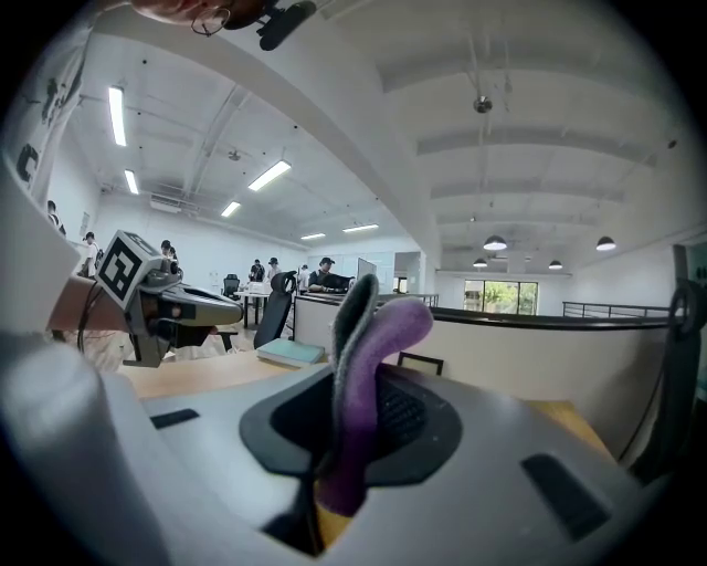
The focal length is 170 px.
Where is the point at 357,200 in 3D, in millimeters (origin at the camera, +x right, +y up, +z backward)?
(117, 2178, -4359)

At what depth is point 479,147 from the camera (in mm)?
2003

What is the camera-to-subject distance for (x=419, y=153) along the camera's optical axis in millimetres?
2498

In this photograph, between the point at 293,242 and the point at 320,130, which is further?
the point at 293,242

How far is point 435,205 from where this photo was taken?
3863 millimetres

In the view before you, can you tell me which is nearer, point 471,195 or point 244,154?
point 244,154

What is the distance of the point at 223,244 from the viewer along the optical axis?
4533 millimetres

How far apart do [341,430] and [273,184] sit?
4744mm

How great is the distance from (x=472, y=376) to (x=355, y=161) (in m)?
1.650

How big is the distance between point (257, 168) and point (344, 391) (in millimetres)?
4413

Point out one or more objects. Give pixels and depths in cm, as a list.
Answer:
- cloth (371, 364): 8.6 cm

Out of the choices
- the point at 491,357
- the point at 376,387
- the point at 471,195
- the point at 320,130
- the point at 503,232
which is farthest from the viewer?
the point at 503,232

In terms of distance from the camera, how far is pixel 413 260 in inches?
191.87

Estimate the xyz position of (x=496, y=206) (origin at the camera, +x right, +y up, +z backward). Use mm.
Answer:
(3653, 1855, -3246)

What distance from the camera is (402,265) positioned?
5037mm

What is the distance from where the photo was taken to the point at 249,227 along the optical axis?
16.654ft

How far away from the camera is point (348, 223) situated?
5.459 metres

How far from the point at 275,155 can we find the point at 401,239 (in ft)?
13.379
